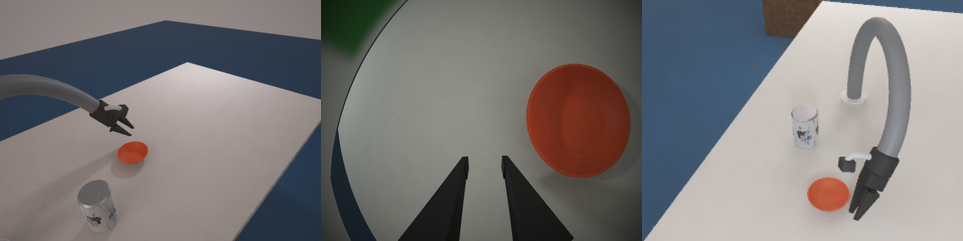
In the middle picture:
How far into the scene is the bowl at pixel <578, 120>, counting from the camera?
A. 27mm
B. 117mm
C. 244mm
D. 56mm
Answer: B
Going by depth from the camera, is point <588, 34> the nearer one relative to point <488, 16>?
A. No
B. Yes
Answer: B
distance camera point <384, 165>
A. 368mm
B. 78mm
C. 220mm
D. 131mm
Answer: C
distance from camera to point <411, 200>?
A. 324mm
B. 177mm
Answer: B
Tell me how far into the scene point <380, 124> sits, measured from the camera.
A. 25mm
B. 251mm
C. 53mm
D. 116mm
Answer: B
Tell me how far into the scene point <506, 39> sits, measured from the camera.
A. 174mm
B. 281mm
C. 731mm
D. 453mm
Answer: A
I need to know if point <407, 86> is closer than 500mm to the camera.
A. Yes
B. No
Answer: A
